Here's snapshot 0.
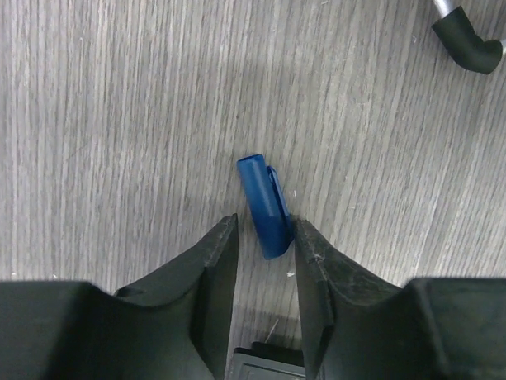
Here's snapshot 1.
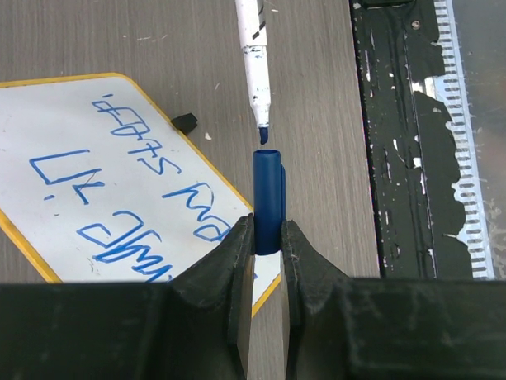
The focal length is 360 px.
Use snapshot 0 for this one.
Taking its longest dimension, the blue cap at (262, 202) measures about 4 cm.
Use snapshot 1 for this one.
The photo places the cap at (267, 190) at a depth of 14 cm.
